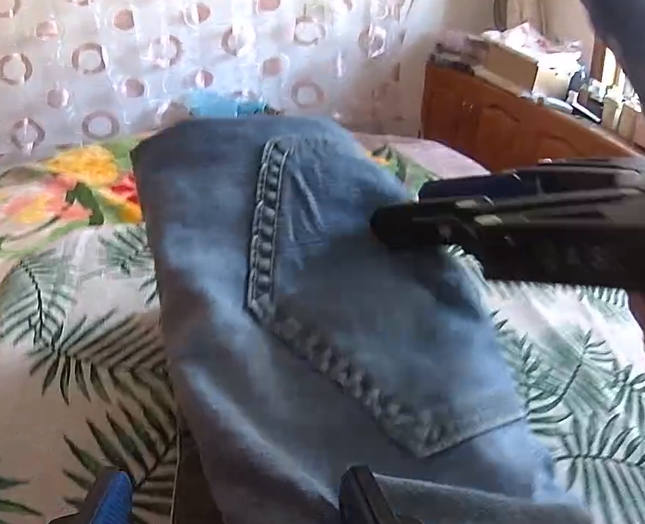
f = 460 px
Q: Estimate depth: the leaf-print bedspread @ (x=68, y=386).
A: 0.204 meters
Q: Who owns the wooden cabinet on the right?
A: The photo doesn't show who owns the cabinet, so I can't tell.
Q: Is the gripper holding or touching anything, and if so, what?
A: Folded blue denim, apparently jeans
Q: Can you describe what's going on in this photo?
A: A piece of folded blue denim with a stitched pocket is in front of a bed covered in green leaf-print fabric, with black gripper parts close to it. Behind the bed is a pale, shiny curtain or covering patterned with circles. On the right, a brown wooden cabinet has a clutter of boxes and bottles on top.
